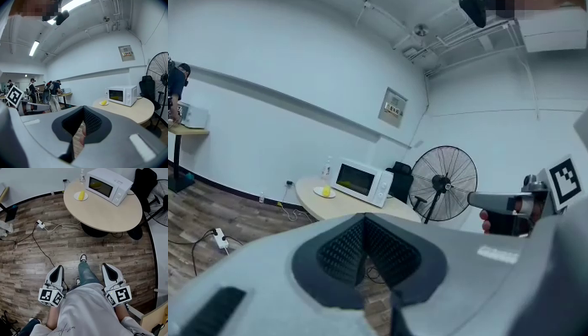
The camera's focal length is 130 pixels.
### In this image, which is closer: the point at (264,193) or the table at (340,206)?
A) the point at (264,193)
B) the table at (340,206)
B

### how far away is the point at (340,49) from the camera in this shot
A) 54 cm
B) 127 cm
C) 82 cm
B

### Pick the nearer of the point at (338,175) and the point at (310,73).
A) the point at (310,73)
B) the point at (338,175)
B

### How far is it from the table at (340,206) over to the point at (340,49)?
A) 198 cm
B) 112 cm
A

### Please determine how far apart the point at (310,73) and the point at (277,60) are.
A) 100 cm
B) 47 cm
B

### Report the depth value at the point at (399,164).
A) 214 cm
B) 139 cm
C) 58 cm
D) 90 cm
A

